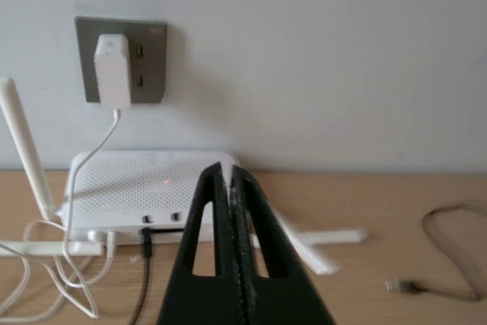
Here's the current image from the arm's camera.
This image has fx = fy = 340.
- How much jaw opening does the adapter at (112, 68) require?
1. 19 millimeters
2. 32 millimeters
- 2
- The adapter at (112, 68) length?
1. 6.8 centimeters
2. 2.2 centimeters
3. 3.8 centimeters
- 1
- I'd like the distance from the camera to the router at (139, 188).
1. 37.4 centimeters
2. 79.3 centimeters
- 1
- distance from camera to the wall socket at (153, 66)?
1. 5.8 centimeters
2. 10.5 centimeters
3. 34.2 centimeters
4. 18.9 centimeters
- 3
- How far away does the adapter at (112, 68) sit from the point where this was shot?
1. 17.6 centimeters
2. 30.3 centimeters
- 2
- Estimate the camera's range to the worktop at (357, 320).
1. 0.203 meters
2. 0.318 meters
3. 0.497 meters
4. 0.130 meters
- 2
